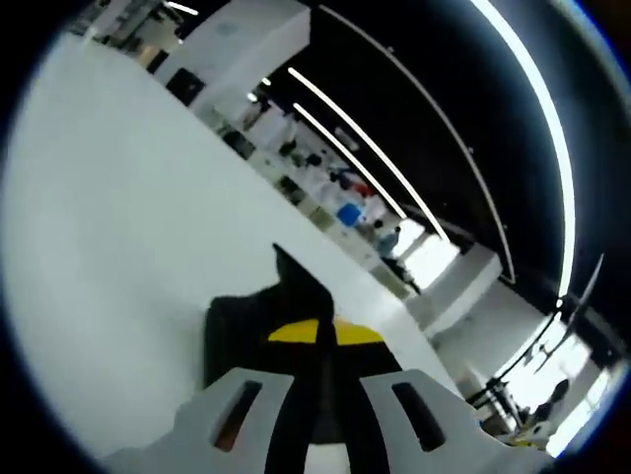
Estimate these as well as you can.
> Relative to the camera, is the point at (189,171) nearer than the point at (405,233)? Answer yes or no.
yes
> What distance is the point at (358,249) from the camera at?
2.42m
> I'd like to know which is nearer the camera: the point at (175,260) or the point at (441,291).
the point at (175,260)
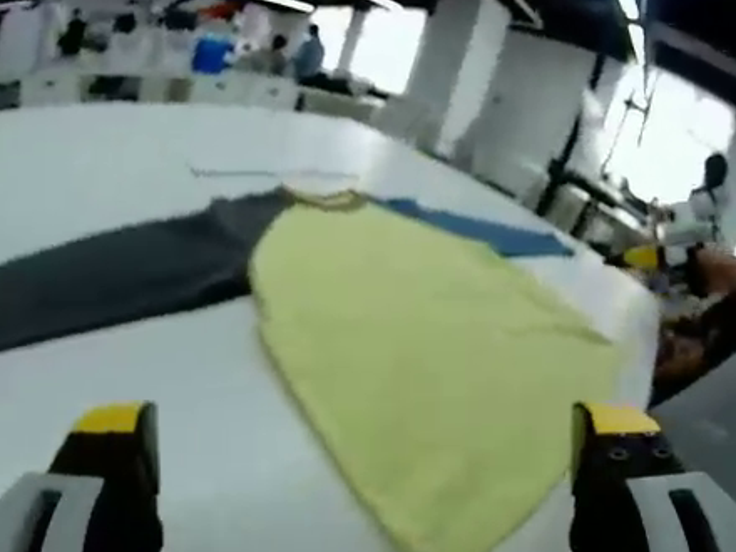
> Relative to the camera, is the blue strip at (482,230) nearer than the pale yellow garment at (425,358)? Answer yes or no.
no
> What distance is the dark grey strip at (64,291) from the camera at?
0.19m
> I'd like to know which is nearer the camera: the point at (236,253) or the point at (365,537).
the point at (365,537)
